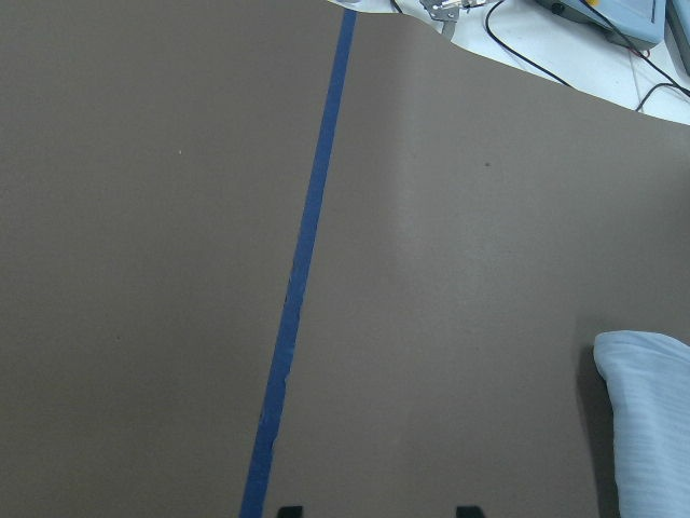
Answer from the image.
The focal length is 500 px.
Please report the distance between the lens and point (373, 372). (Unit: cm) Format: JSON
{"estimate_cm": 27.2}
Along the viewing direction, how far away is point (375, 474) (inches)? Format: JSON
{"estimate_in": 9.8}
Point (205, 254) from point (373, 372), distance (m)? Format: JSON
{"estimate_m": 0.112}
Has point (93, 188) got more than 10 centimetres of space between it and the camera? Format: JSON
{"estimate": true}
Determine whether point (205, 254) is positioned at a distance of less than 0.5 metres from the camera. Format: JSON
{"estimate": true}
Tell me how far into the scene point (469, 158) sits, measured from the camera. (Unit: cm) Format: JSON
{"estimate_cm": 36.5}
